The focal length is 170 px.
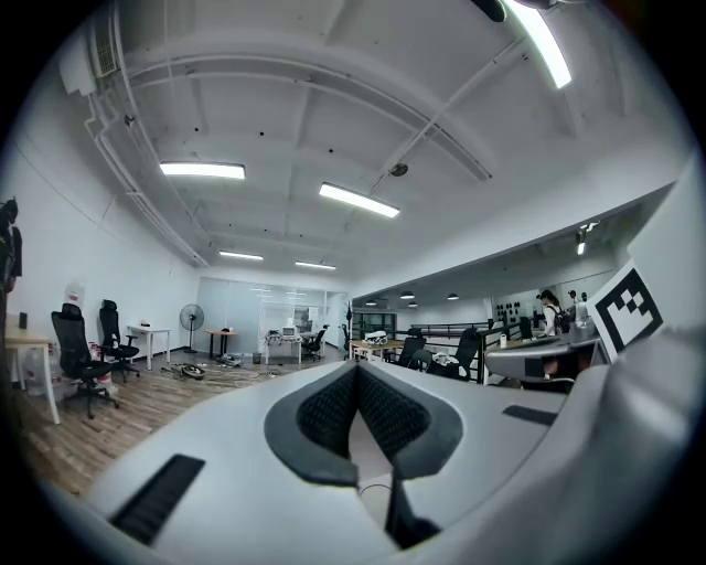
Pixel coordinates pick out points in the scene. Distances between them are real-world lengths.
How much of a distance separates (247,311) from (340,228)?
3725mm

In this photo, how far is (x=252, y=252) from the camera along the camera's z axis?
4.905 meters

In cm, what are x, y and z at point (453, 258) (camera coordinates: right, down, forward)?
(173.0, -39.9, 260.3)

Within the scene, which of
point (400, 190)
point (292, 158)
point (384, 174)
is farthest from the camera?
point (400, 190)

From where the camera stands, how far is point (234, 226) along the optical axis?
154.86 inches

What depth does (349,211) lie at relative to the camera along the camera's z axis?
3.523 meters

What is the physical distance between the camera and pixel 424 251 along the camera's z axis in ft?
10.616

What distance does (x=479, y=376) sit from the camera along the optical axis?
1.935 meters

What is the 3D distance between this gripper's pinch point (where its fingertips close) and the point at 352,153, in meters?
2.820

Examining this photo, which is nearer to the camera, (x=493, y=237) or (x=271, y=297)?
(x=493, y=237)

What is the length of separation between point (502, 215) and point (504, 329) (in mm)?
2024

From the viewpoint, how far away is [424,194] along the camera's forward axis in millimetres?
2836

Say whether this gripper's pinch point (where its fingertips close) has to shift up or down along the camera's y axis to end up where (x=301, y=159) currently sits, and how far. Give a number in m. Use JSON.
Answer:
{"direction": "up", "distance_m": 1.969}

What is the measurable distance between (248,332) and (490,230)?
6183 mm

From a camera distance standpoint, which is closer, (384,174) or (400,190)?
(384,174)

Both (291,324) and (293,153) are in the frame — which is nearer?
(293,153)

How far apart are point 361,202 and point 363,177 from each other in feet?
2.888

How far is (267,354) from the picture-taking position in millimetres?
3870

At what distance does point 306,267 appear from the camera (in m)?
5.586

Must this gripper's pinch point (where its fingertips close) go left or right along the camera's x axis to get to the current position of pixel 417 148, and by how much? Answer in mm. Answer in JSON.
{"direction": "right", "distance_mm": 913}

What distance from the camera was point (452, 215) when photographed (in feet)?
8.611

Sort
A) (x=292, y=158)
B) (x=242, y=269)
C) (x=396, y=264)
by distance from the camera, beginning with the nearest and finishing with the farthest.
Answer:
(x=292, y=158), (x=396, y=264), (x=242, y=269)

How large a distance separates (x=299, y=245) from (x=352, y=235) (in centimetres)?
160.2

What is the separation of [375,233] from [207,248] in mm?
5154

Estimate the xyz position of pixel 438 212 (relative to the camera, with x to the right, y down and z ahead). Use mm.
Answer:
(1665, -1365, 2920)

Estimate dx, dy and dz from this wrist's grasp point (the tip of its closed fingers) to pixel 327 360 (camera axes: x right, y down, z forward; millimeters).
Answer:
(-787, 2264, 4497)

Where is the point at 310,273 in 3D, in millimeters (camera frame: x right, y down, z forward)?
(-1481, -302, 5620)
